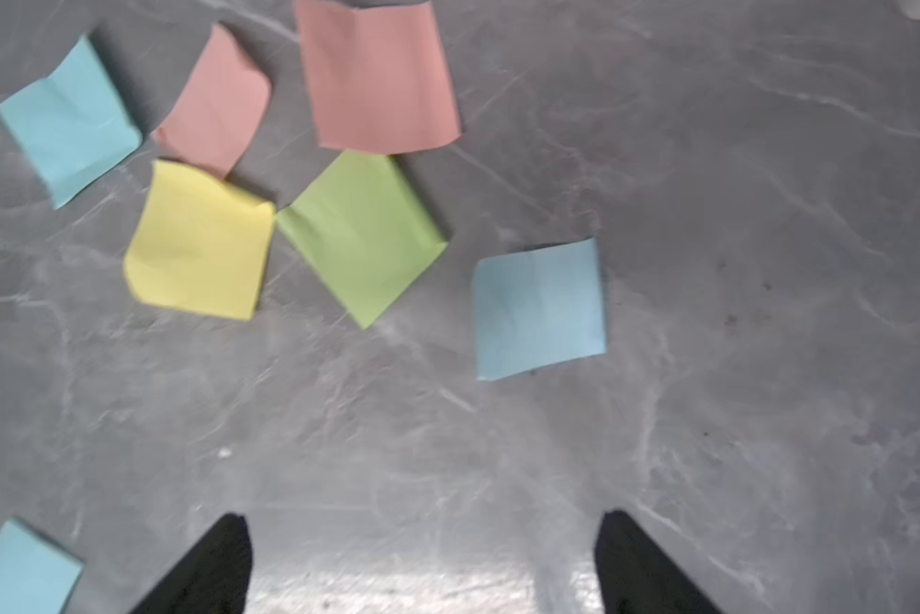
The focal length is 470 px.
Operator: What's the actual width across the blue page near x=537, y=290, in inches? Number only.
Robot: 2.4
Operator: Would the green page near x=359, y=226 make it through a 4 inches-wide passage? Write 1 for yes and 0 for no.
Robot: 1
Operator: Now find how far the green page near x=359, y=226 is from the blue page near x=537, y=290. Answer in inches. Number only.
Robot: 3.7
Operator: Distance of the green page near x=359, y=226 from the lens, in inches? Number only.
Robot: 9.6
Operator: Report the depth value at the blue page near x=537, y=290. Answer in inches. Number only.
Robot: 9.1
